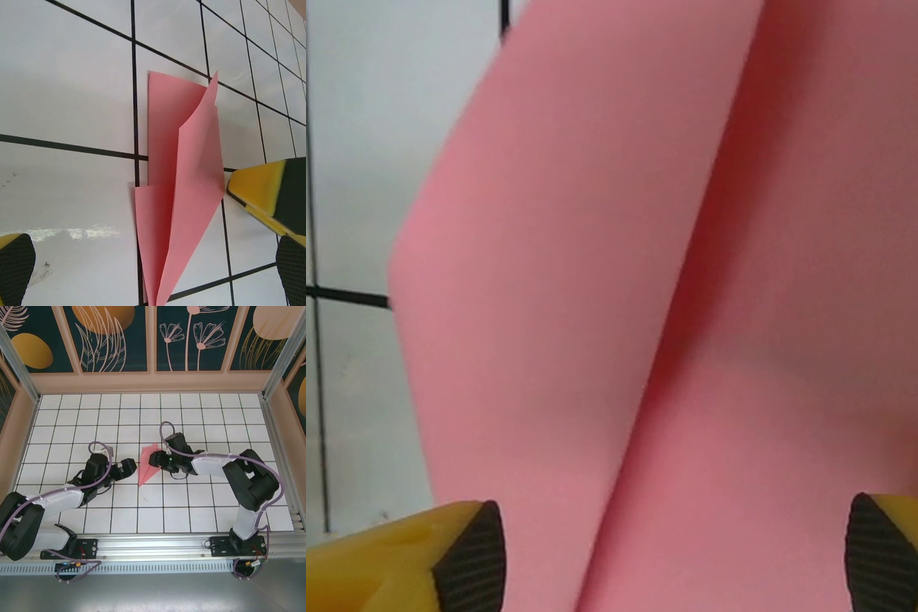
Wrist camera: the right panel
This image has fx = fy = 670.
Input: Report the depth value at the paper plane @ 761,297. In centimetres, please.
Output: 11 cm
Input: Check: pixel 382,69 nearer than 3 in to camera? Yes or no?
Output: no
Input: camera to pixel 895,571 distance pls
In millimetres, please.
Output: 74 mm
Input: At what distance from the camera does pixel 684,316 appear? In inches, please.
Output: 5 in
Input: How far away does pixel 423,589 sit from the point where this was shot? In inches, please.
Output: 3 in
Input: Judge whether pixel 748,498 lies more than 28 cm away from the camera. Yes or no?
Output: no
